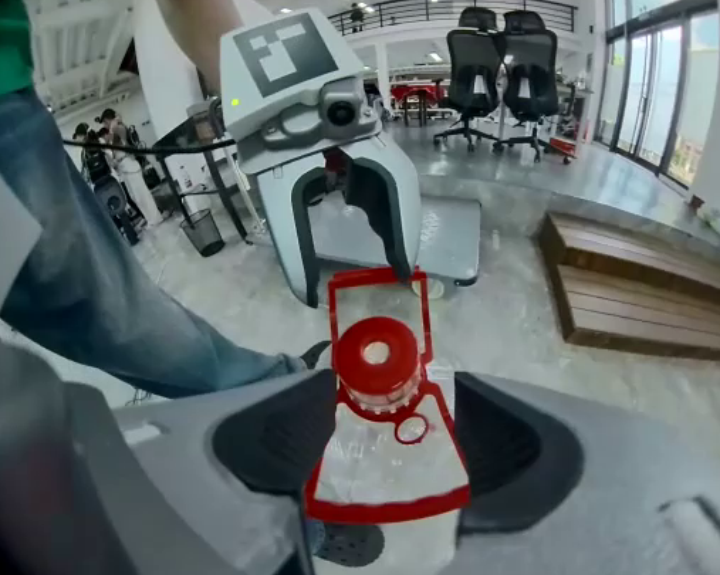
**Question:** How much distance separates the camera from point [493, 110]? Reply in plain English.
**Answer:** In camera coordinates, point [493, 110] has a depth of 126.8 centimetres.

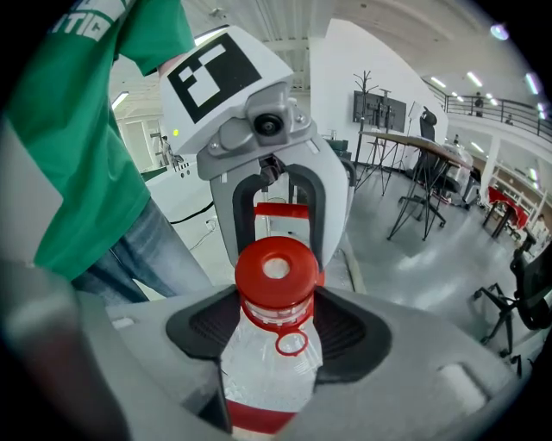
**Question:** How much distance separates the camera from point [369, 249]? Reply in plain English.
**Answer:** In camera coordinates, point [369, 249] has a depth of 83.2 centimetres.

